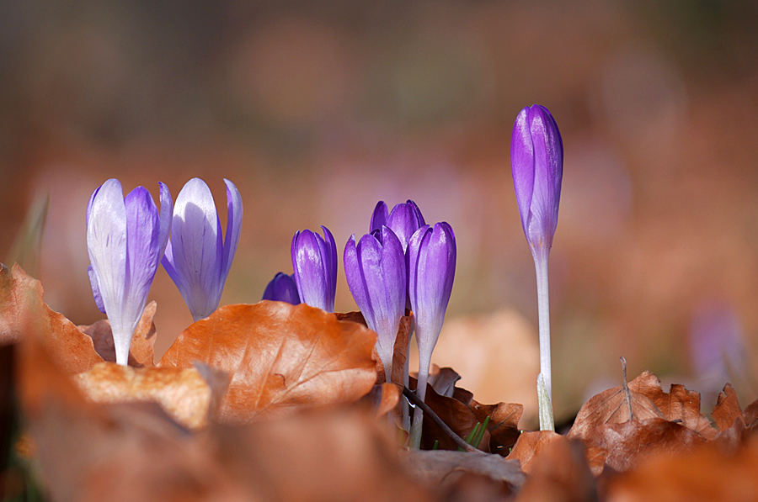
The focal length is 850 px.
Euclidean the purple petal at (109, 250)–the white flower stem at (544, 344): 13.1 centimetres
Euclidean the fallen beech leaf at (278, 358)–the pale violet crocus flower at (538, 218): 10.3 centimetres
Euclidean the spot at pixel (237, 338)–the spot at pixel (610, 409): 11.0 centimetres
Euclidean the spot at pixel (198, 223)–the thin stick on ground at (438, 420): 9.4 centimetres
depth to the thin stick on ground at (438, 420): 23.6 centimetres
